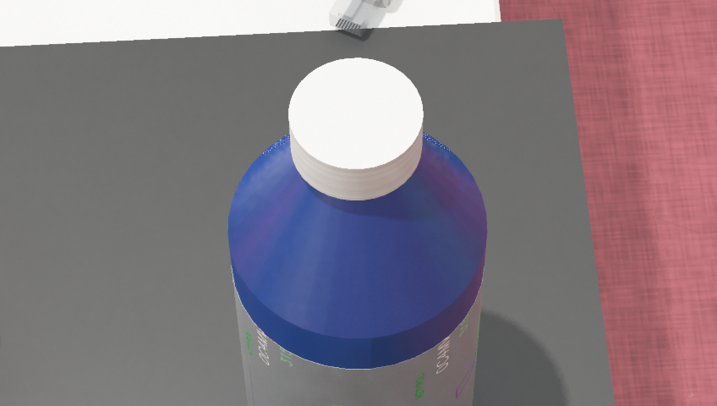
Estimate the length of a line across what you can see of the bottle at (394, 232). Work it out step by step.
Actual span ≈ 6.2 cm
Opposite edges: (228, 232), (486, 232)
Span in the image = 486 − 228 = 258 px
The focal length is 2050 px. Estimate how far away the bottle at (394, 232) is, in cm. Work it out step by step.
Distance = focal length × actual span ÷ span in the image = 2050 × 6.2 ÷ 258 = 49.3 cm
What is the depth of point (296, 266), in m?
0.476
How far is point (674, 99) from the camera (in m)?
1.386
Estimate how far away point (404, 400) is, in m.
0.512
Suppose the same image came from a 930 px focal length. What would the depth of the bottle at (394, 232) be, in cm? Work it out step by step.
Distance = focal length × actual span ÷ span in the image = 930 × 6.2 ÷ 258 = 22.3 cm
